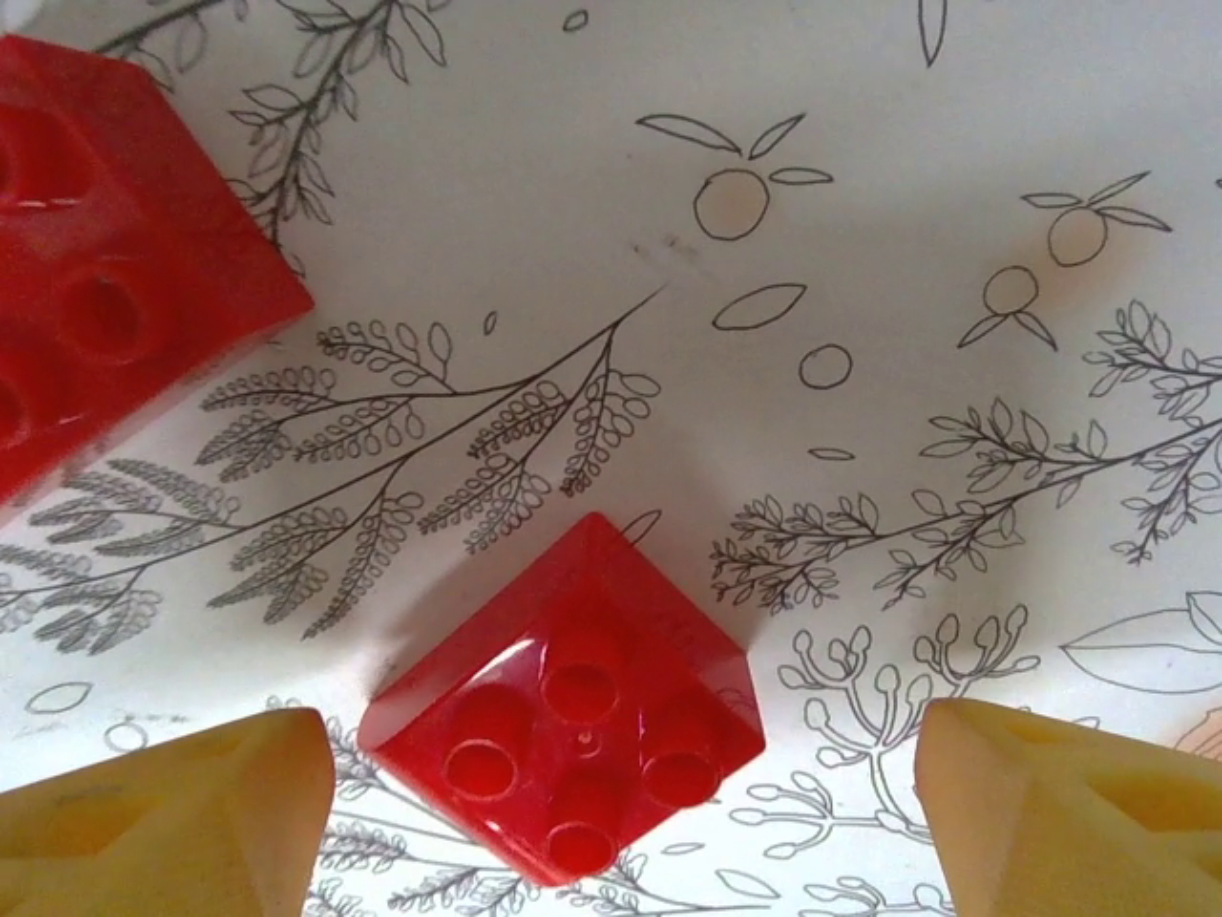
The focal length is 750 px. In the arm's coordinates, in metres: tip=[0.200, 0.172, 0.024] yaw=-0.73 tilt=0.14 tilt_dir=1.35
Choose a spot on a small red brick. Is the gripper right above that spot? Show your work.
Small red brick: at (564, 717)
Going straight down, the gripper lands at: (626, 742)
Error right in the picture ≈ -0.006 m
Error up in the picture ≈ 0.010 m
Picture right, in the arm's axes = (cos(yaw), sin(yaw)) = (cos(-0.73), sin(-0.73)) = (0.745, -0.667)
Picture up, in the arm's axes = (-sin(yaw), cos(yaw)) = (0.667, 0.745)
Move = error right · picture right + error up · picture up = -0.006 · (0.745, -0.667) + 0.010 · (0.667, 0.745) = (0.002, 0.011) m
Goal = tip + move = (0.200, 0.172) + (0.002, 0.011) = (0.202, 0.183) m
Length of the move = √(0.002² + 0.011²) = 0.011 m
Lined up (within 0.02 m)? 0.011 < 0.02, so yes
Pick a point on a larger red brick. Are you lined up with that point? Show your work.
Larger red brick: at (105, 251)
Going straight down, the gripper lands at: (626, 742)
Error right in the picture ≈ -0.048 m
Error up in the picture ≈ 0.060 m
Picture right, in the arm's axes = (cos(yaw), sin(yaw)) = (cos(-0.73), sin(-0.73)) = (0.745, -0.667)
Picture up, in the arm's axes = (-sin(yaw), cos(yaw)) = (0.667, 0.745)
Move = error right · picture right + error up · picture up = -0.048 · (0.745, -0.667) + 0.060 · (0.667, 0.745) = (0.004, 0.077) m
Goal = tip + move = (0.200, 0.172) + (0.004, 0.077) = (0.204, 0.249) m
Length of the move = √(0.004² + 0.077²) = 0.077 m
Lined up (within 0.02 m)? 0.077 ≥ 0.02, so no
